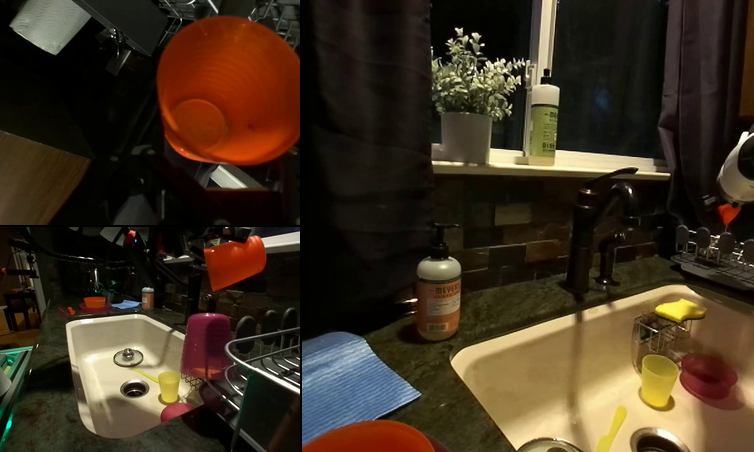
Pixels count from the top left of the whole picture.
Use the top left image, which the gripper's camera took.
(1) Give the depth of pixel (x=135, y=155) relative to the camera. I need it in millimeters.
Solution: Roughly 127 millimeters from the viewpoint.
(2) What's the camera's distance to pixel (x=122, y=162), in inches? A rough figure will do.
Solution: Maybe 4 inches.
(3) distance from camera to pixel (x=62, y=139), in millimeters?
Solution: 751 millimeters, roughly.
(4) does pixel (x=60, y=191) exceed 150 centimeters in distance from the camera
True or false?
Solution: false
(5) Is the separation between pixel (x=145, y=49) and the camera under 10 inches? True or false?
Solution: false
